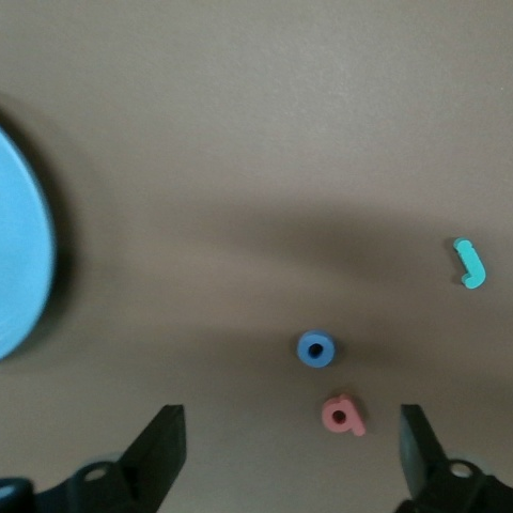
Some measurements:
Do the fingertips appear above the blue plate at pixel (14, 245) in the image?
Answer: No.
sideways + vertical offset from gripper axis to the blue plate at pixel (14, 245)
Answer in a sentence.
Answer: To line the gripper up with the blue plate at pixel (14, 245) in its own frame, it should move 0.185 m left and 0.063 m up.
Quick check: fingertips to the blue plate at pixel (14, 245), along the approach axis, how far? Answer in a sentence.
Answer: The along-axis distance from the fingertips to the blue plate at pixel (14, 245) works out to 0.105 m.
